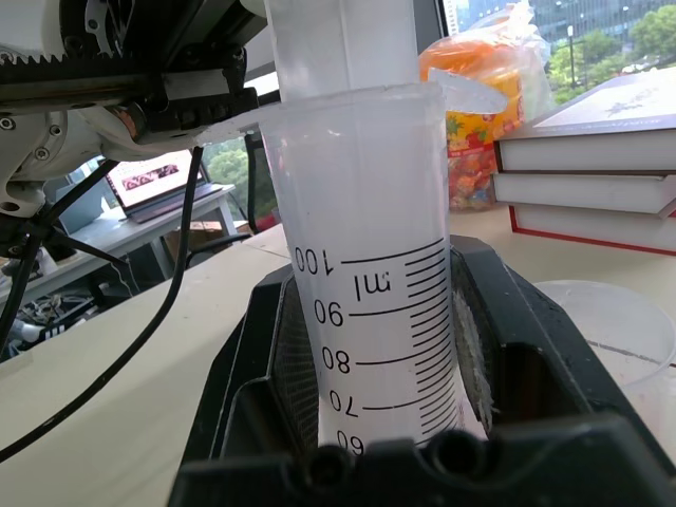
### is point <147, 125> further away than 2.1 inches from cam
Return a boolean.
True

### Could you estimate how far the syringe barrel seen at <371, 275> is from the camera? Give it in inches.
2.9 inches.

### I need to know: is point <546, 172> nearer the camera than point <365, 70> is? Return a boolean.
False

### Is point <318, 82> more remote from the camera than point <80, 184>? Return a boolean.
False

